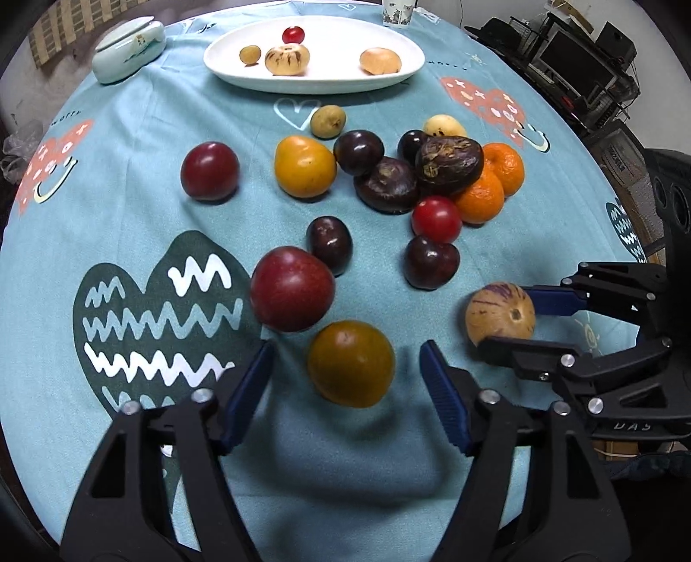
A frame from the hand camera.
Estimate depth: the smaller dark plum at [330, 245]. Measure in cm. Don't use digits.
Thirteen centimetres.

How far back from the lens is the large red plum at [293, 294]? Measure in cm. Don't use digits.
Eleven centimetres.

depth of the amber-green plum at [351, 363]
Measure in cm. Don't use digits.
Ten centimetres.

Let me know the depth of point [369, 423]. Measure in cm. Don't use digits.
Twelve centimetres.

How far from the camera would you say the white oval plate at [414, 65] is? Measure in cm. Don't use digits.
Twenty-two centimetres.

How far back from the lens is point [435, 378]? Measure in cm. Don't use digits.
Nine centimetres.

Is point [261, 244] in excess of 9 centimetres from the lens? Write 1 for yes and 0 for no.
1

